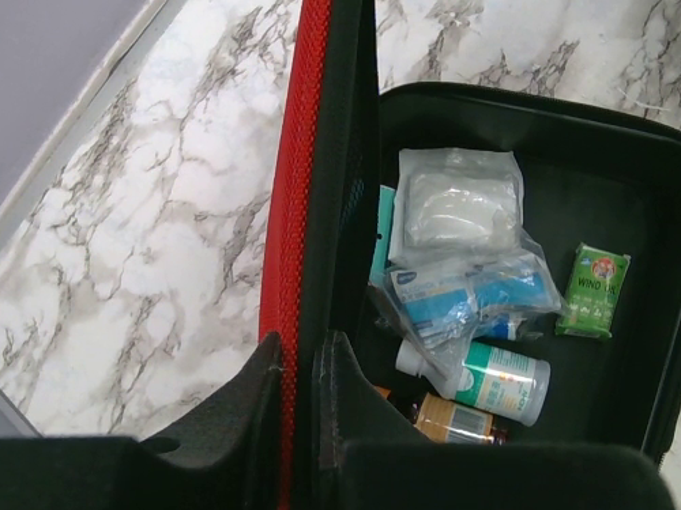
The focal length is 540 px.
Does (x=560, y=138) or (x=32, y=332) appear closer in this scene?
(x=560, y=138)

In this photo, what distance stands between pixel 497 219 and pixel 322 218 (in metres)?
0.279

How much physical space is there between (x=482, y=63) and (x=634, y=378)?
0.880ft

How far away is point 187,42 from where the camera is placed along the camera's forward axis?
0.513 m

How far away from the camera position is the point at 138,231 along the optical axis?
488 millimetres

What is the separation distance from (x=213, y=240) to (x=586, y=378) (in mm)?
318

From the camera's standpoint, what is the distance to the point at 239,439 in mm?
74

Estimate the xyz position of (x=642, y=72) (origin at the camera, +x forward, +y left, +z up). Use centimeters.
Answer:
(41.6, -23.1, 13.9)

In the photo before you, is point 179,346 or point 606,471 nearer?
point 606,471

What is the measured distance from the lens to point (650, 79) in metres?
0.413

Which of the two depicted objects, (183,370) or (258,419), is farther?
(183,370)

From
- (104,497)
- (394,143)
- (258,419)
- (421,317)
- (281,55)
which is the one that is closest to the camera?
(104,497)

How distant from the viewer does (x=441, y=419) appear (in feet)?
1.167

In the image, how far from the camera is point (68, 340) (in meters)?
0.485

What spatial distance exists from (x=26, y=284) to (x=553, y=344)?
1.555 feet

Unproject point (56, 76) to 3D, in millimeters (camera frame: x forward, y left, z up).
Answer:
(514, 274, 172)

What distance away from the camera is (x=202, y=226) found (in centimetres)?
47.5

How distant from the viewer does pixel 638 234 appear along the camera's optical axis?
382 mm

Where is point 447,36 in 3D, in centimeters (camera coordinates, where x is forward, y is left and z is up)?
(45.6, -8.9, 18.3)

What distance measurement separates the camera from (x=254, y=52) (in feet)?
1.622

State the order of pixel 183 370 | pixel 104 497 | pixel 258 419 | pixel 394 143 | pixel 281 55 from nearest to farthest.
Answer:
pixel 104 497, pixel 258 419, pixel 394 143, pixel 183 370, pixel 281 55

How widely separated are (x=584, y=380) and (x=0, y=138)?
1.812 feet

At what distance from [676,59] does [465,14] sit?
165 millimetres
